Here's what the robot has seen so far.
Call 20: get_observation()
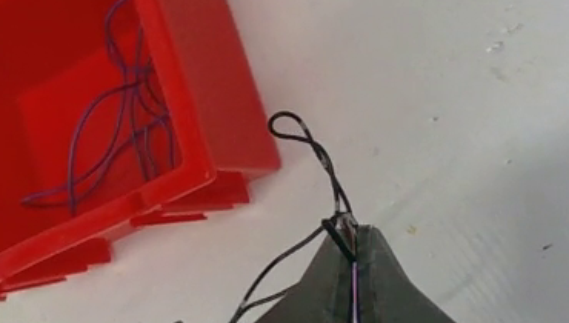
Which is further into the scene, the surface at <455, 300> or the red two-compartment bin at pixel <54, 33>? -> red two-compartment bin at pixel <54, 33>
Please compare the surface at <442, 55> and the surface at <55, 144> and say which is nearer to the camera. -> surface at <442, 55>
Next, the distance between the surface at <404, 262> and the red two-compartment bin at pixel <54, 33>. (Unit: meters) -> 0.203
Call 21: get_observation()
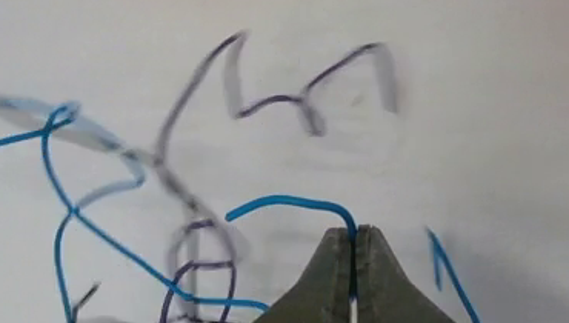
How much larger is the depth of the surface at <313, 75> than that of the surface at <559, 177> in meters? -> 0.057
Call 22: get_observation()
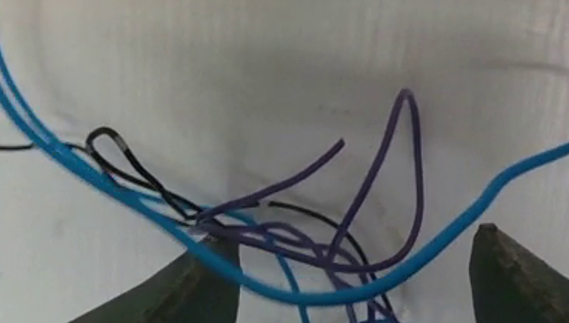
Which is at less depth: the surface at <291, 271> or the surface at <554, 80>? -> surface at <554, 80>
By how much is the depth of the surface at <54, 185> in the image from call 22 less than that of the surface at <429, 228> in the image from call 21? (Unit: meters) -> 0.031
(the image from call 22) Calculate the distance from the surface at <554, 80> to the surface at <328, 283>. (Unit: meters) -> 0.079
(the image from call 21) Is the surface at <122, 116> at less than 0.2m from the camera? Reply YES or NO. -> NO
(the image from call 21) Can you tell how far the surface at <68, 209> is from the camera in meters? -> 0.313
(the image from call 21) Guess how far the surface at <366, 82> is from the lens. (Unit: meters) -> 0.250
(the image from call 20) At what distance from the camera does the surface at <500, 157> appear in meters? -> 0.273
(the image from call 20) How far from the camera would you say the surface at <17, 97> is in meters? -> 0.391
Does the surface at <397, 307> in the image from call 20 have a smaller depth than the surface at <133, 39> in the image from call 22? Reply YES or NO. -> YES
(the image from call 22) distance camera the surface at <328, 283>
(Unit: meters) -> 0.181
